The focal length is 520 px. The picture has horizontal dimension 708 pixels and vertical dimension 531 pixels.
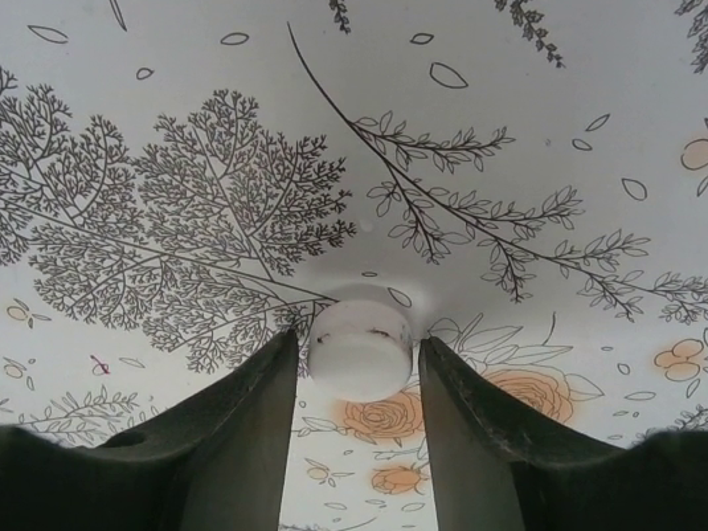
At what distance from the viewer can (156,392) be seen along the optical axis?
17.3 cm

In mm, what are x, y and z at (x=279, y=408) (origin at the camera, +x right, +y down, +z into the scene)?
(-17, 32, 117)

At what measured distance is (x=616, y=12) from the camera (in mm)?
98

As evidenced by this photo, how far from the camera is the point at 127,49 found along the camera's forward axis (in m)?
0.108

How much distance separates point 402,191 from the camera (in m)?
0.123

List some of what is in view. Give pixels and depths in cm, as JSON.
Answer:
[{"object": "small round white cap", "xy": [360, 346], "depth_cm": 13.3}]

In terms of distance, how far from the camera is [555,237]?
128mm

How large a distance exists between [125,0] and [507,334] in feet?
0.402

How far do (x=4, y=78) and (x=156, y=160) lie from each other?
3.5 centimetres

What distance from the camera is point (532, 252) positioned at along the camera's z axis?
5.16 inches

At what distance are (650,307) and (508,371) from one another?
43mm

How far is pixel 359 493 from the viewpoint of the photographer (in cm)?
20.1

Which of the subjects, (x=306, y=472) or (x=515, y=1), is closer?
(x=515, y=1)

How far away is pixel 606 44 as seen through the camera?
102 millimetres

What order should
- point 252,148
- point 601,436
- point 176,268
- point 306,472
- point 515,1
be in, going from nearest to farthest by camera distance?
1. point 515,1
2. point 252,148
3. point 176,268
4. point 601,436
5. point 306,472

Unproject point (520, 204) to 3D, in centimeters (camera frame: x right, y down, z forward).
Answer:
(4.0, -1.4, 12.3)

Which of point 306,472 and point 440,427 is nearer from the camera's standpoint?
point 440,427

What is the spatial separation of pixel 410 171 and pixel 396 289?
3.5 centimetres
